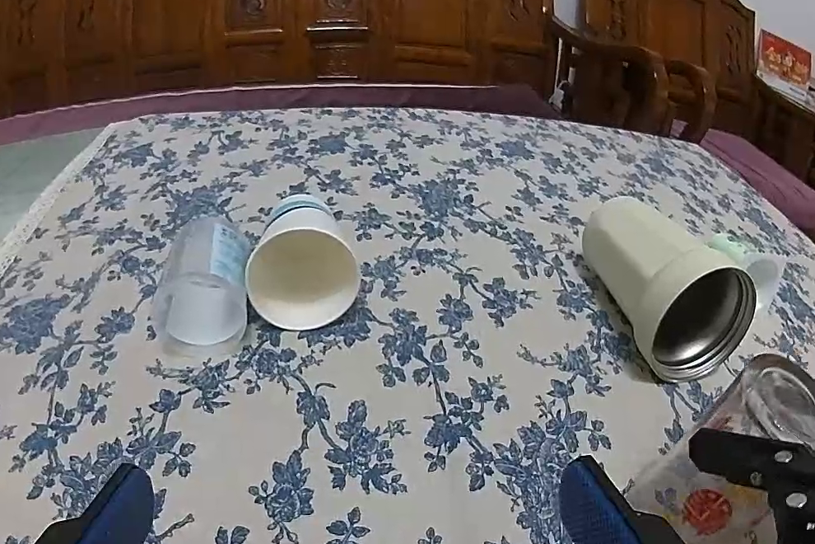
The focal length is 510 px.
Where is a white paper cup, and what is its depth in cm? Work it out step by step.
Location: (300, 274)
Edge pixels: (258, 241), (357, 295)
Apparent span = √((357 − 258)² + (295 − 241)²) = 113 px
True span ≈ 7.0 cm
Depth = focal length × true span ÷ apparent span = 510 × 7.0 ÷ 113 = 31.6 cm
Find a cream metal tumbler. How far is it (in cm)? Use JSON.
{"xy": [672, 289], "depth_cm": 25.6}
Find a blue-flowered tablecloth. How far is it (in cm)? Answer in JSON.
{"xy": [359, 421], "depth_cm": 27.1}
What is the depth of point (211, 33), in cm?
115.4
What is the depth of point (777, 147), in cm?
111.9
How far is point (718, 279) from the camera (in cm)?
28.2
